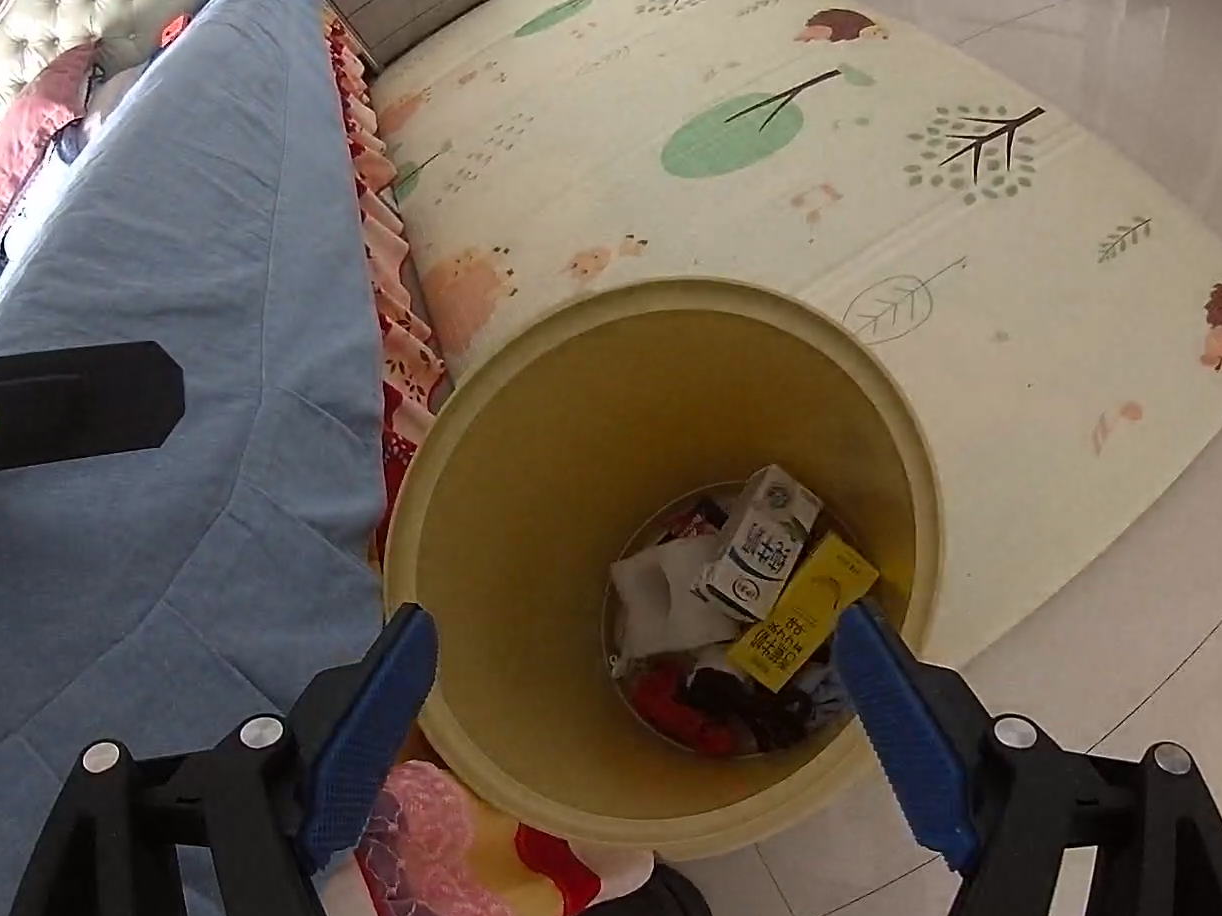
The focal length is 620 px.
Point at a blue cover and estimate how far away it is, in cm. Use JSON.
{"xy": [165, 297], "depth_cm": 27.0}
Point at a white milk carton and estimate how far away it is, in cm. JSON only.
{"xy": [760, 544], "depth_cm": 43.8}
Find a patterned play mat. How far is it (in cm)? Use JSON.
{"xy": [785, 117], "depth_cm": 73.6}
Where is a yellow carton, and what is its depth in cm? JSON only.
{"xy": [802, 612], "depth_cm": 42.9}
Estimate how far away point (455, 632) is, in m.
0.335
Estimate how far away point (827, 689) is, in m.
0.420
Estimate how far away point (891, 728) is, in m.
0.086
